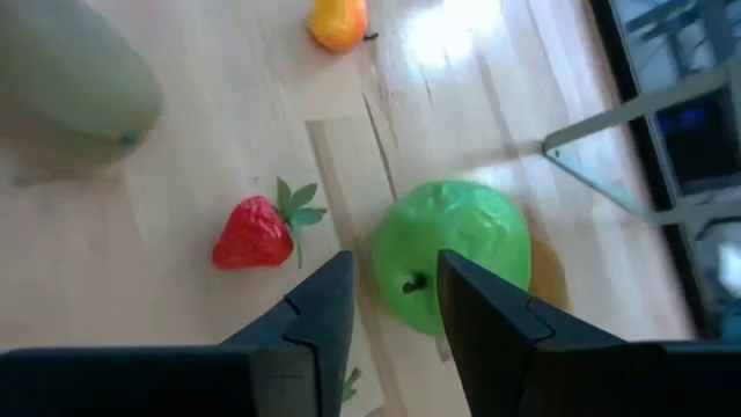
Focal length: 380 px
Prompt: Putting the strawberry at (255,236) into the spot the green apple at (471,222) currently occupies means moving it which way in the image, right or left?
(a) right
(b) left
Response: (a) right

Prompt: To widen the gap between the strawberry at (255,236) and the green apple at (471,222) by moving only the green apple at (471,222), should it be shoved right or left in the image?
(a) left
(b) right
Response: (b) right

